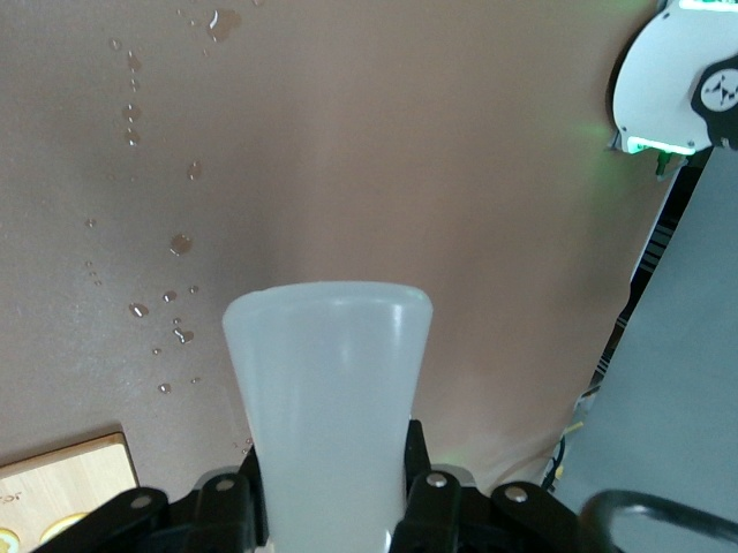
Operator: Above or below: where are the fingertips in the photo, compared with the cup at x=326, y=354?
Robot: Below
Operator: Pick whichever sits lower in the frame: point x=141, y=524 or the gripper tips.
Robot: Point x=141, y=524
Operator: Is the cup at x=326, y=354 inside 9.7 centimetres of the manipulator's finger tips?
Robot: Yes
